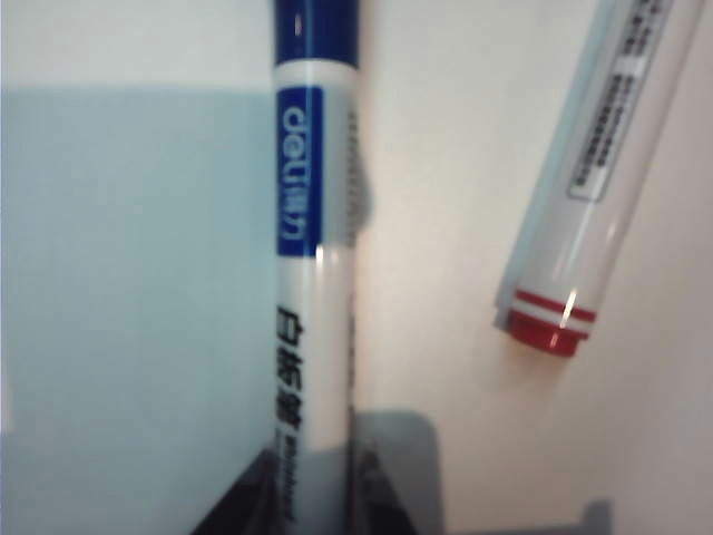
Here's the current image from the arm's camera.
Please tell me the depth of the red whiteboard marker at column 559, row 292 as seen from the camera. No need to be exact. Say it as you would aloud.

Nine centimetres

